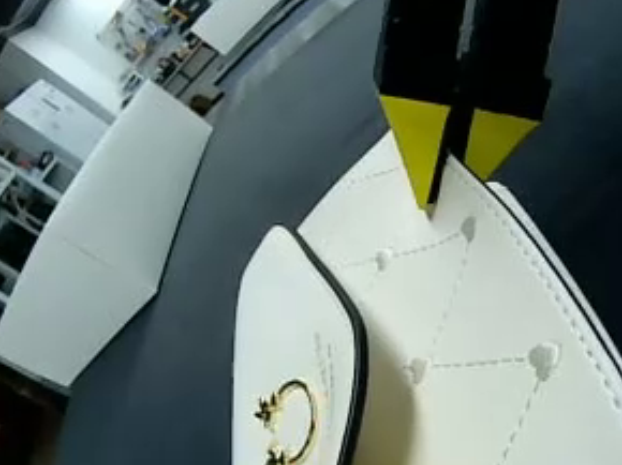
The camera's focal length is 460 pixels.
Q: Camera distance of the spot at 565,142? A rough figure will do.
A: Approximately 0.19 metres.
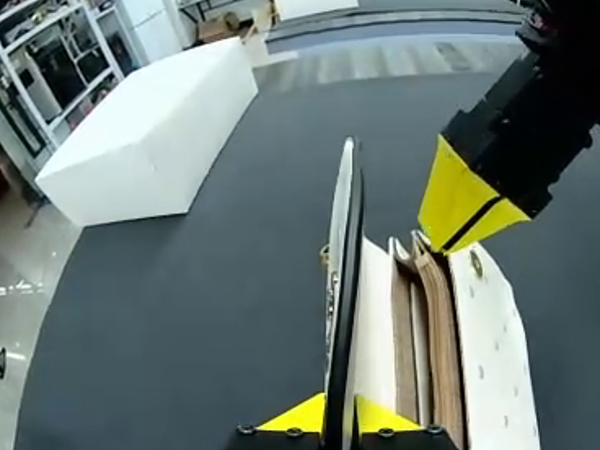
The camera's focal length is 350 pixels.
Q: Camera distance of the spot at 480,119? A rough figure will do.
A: Approximately 0.11 metres.
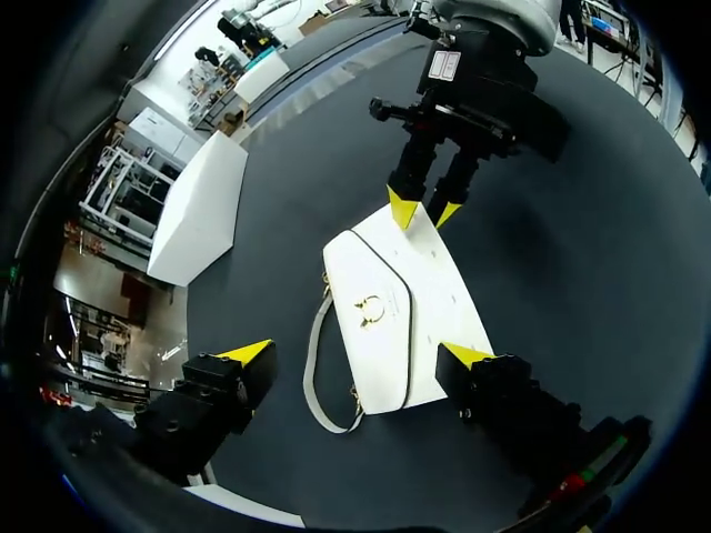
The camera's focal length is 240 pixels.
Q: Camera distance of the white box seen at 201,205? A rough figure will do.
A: Approximately 0.45 metres.
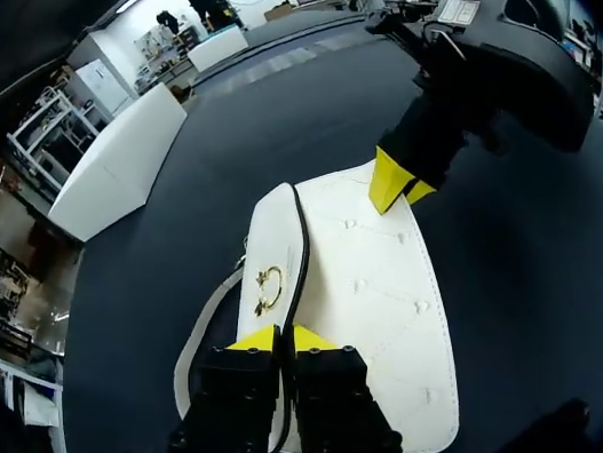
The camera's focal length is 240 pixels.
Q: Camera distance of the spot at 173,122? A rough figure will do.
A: Approximately 0.56 metres.
